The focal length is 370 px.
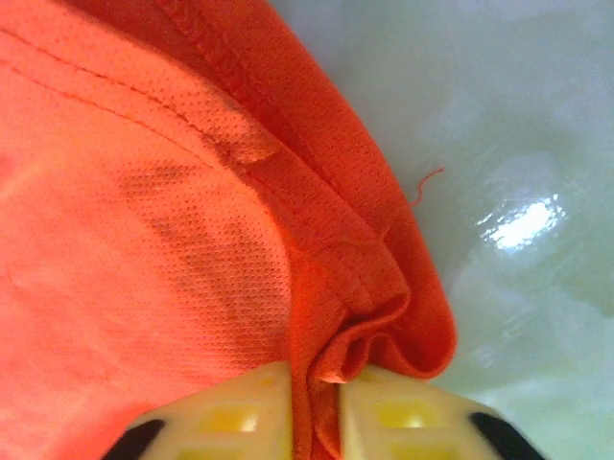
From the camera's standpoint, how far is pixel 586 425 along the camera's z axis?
0.294ft

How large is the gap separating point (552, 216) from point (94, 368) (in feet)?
0.397

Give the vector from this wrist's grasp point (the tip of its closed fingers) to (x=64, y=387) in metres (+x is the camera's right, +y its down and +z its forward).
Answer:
(-0.074, 0.010, 0.016)

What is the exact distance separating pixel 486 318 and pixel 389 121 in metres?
0.050

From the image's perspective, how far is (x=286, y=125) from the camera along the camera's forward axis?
72 millimetres

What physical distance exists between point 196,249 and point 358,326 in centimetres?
3.9

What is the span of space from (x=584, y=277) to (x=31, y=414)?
0.158m

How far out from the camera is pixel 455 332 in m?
0.082

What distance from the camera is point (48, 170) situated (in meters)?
0.083

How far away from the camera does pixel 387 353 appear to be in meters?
0.082

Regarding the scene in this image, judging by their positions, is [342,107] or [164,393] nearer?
[342,107]

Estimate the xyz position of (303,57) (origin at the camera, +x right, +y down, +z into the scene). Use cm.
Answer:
(-0.1, -3.3, 7.0)

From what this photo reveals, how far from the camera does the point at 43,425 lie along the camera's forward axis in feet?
0.384

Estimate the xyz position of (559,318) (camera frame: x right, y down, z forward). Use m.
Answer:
(0.056, 0.020, 0.083)

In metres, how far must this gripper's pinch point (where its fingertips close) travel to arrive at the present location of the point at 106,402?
0.064

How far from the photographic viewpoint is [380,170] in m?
0.074

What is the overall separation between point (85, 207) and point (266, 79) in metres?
0.051

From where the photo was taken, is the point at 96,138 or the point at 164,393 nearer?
the point at 96,138

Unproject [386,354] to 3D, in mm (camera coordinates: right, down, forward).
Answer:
(17, 27, 82)

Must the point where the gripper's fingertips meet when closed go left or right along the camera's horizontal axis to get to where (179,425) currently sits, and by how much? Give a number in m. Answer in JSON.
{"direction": "left", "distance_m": 0.024}

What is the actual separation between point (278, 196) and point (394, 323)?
0.037 metres

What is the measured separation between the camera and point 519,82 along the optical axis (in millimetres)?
70

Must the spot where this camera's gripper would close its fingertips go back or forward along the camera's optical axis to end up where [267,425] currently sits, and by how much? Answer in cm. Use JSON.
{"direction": "back", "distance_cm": 3.1}

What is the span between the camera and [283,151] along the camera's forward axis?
7.3cm
